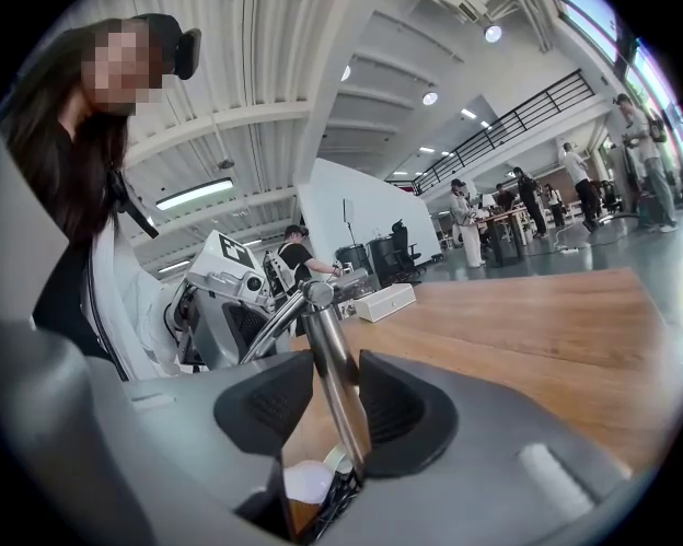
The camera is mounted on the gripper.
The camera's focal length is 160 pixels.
<question>Given 0.3 m, is the spot at (194, 269) nearer the camera than that? Write 1 for yes and 0 for no.</question>
<answer>1</answer>
<question>Given 7 m, is the spot at (351, 256) nearer the camera than that? Write 1 for yes and 0 for no.</question>
<answer>1</answer>
<question>Given 6 m, is the spot at (379, 254) nearer the camera than that? Write 1 for yes and 0 for no.</question>
<answer>1</answer>
